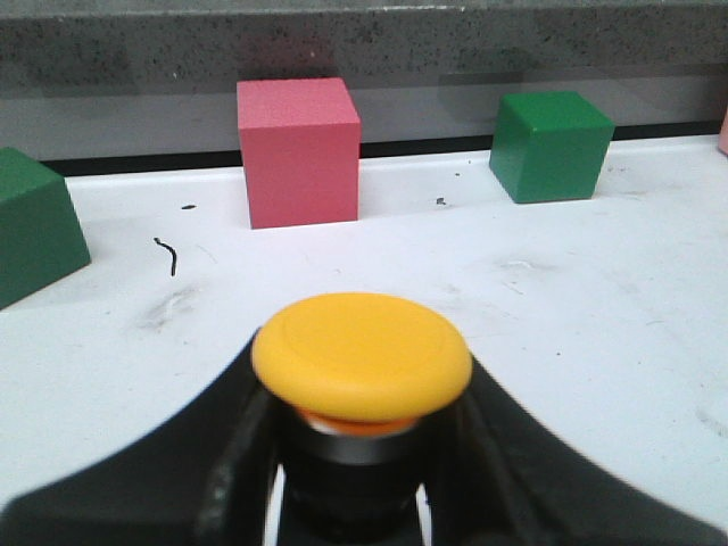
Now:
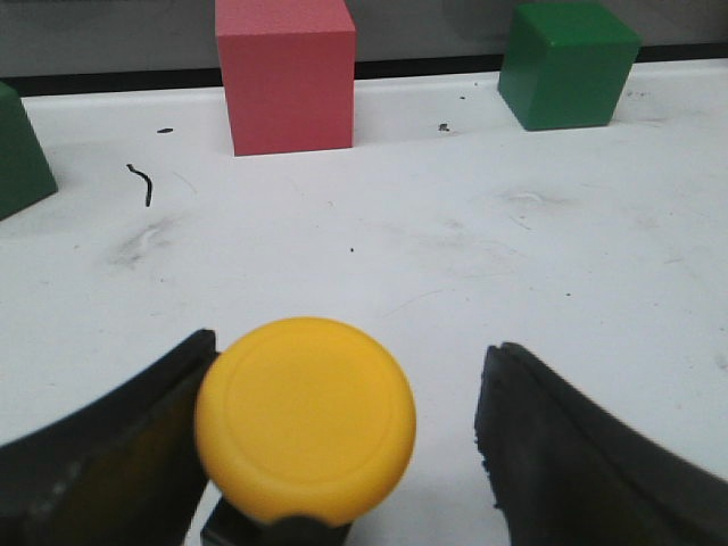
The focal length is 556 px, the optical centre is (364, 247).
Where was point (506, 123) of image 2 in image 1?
[498, 197]
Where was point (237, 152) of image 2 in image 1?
[254, 226]
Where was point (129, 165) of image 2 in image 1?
[155, 238]
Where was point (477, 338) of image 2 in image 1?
hidden
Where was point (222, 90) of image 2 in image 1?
[239, 171]
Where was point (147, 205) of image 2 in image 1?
[172, 274]
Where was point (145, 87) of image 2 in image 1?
[169, 167]
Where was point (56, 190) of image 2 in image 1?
[89, 262]
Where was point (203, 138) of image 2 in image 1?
[222, 213]
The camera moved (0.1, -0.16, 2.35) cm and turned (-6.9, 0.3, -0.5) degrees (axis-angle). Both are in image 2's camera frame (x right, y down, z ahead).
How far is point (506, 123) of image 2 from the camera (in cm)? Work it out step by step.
Same point in image 1: (498, 197)
Lens distortion: small
Corrected for the turn = (498, 197) rotated by (6.9, -0.3, 0.5) degrees = (498, 130)
Disparity in x = 498 - 506 = -8 px, too small to triangulate
Depth ≈ 31.1 cm
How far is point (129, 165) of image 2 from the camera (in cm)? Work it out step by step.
Same point in image 1: (155, 238)
Lens distortion: small
Corrected for the turn = (155, 238) rotated by (6.9, -0.3, 0.5) degrees = (150, 169)
Disparity in x = 150 - 129 = 21 px
Pixels from centre = 150 - 364 = -214 px
Depth = (focal length × move right - pixels from centre × move ahead) / disparity = (556 × 0.1 - (-214) × 2.35) / 21 = (55.6 - (-502.9)) / 21 = 558.5 / 21 = 26.6 cm
